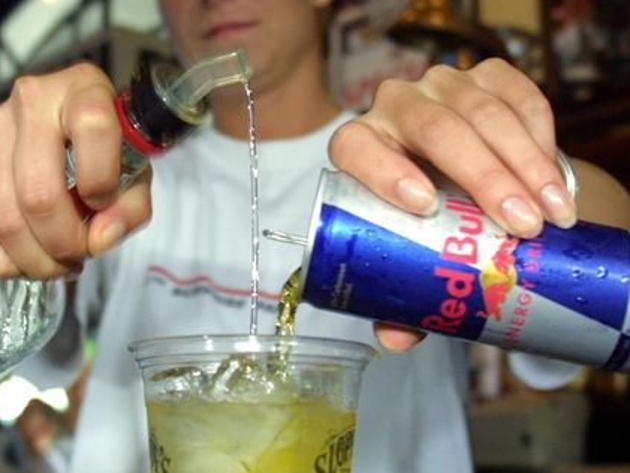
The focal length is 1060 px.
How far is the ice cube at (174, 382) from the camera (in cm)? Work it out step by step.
Edge pixels: (147, 381), (210, 381)
Actual span ≈ 3.9 cm
Span in pixels = 210 − 147 = 63 px
Depth = focal length × actual span ÷ span in pixels = 1060 × 3.9 ÷ 63 = 65.6 cm
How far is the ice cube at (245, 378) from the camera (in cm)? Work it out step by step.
Edge pixels: (205, 381), (287, 381)
Actual span ≈ 5.0 cm
Span in pixels = 287 − 205 = 82 px
Depth = focal length × actual span ÷ span in pixels = 1060 × 5.0 ÷ 82 = 64.6 cm
